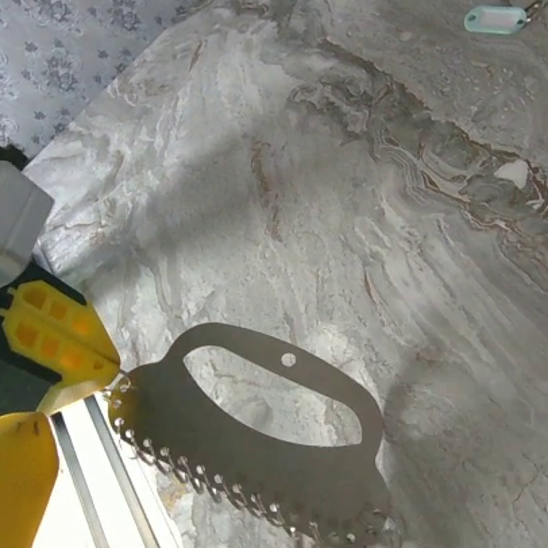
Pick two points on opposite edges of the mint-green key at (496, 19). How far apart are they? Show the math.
True span ~ 5.1 cm
Opposite edges: (463, 23), (533, 16)
Apparent span = sqrt((533 - 463)**2 + (23 - 16)**2) = 70 px
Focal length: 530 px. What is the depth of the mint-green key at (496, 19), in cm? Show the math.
Depth = focal length * true span / apparent span = 530 * 5.1 / 70 = 38.6 cm
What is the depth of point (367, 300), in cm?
32.1
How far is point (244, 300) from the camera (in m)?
0.367
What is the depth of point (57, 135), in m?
0.708
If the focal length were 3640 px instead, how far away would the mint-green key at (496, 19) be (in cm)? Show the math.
Depth = focal length * true span / apparent span = 3640 * 5.1 / 70 = 265.2 cm
